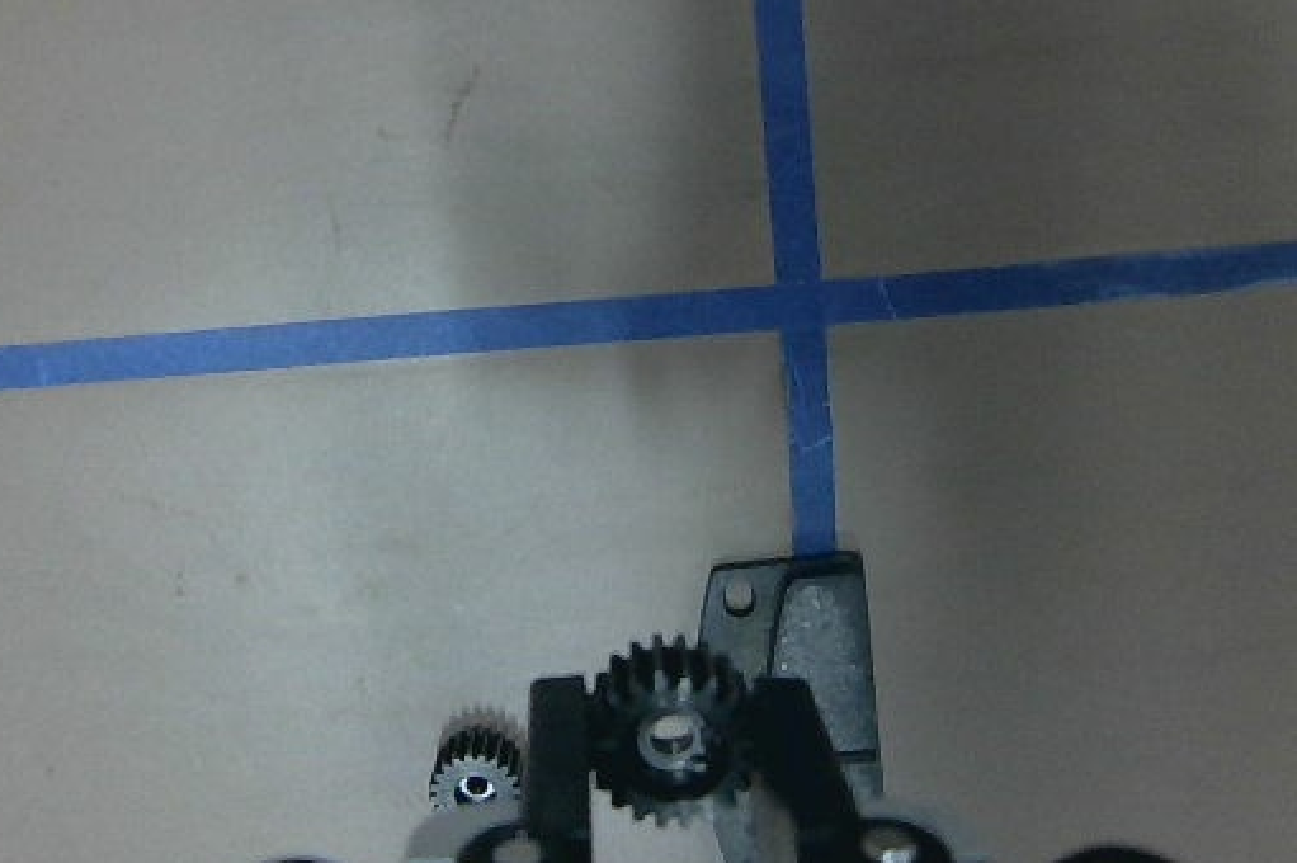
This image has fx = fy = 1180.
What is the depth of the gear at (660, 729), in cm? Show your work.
True size ≈ 1.8 cm
Edge pixels: (591, 733), (740, 725)
Size in pixels = √((740 - 591)² + (733 - 725)²) = 149 px
Depth = focal length · true size / size in pixels = 1180 · 1.8 / 149 = 14.3 cm
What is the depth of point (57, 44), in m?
0.254
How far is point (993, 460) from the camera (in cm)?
26.5
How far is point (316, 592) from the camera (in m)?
0.275
